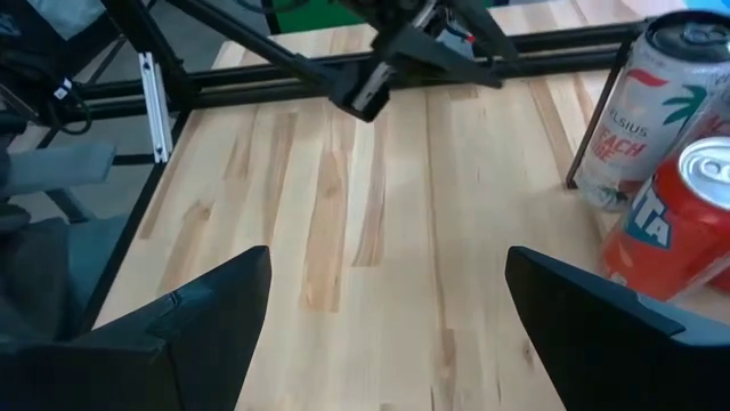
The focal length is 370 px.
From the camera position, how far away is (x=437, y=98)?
52.3cm

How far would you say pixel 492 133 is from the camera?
470 mm

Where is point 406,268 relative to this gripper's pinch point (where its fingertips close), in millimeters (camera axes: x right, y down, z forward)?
(35, 51, 275)

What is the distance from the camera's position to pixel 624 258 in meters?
0.266

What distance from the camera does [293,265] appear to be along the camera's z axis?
408 millimetres

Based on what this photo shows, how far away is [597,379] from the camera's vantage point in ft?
0.238

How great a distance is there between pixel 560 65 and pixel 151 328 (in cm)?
58.1

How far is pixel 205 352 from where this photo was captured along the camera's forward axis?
0.070 meters

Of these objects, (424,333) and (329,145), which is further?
(329,145)

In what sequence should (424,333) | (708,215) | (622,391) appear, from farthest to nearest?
1. (424,333)
2. (708,215)
3. (622,391)

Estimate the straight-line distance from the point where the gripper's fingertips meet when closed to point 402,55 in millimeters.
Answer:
194

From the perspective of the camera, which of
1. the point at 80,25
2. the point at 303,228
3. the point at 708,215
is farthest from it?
the point at 80,25

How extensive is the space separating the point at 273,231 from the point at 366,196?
4.65 inches

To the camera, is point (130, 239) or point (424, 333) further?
point (130, 239)

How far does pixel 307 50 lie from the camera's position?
25.26 inches

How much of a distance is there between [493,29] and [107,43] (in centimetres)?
302.1

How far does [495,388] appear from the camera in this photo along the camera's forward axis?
309 millimetres

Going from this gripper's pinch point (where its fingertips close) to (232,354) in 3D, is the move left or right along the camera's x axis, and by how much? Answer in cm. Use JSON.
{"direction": "left", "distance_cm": 3.9}

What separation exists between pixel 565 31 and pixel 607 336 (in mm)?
588

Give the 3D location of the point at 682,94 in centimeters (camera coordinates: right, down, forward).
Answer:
(20.3, -6.8, 23.2)

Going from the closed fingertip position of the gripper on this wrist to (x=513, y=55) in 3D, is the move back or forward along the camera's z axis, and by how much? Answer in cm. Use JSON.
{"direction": "forward", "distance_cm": 14.2}

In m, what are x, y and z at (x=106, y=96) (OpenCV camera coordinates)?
(-0.454, -0.186, 0.649)

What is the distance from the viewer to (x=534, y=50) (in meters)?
0.534

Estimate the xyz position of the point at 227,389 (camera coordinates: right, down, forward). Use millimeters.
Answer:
(-29, 41, 79)

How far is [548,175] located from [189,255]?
42.7 centimetres

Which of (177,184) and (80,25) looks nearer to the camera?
(177,184)

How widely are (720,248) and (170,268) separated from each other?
19.15 inches
